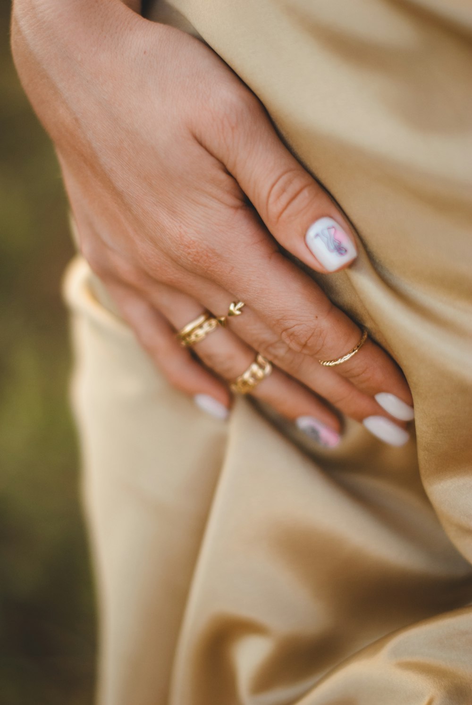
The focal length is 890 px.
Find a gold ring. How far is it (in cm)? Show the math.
Location: (347, 355)
Edge pixels: (324, 366), (366, 338)
Size in the image = sqrt((366 - 324)^2 + (366 - 338)^2) = 50 px
Real size: about 1.6 cm
Distance from the camera = focal length * real size / size in the image = 890 * 1.6 / 50 = 28.5 cm
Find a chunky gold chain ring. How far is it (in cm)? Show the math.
Location: (252, 376)
Edge pixels: (233, 391), (268, 360)
Size in the image = sqrt((268 - 233)^2 + (391 - 360)^2) = 47 px
Real size: about 1.7 cm
Distance from the camera = focal length * real size / size in the image = 890 * 1.7 / 47 = 32.2 cm
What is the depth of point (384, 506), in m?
0.310
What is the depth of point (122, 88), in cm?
27.8
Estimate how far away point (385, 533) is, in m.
0.300
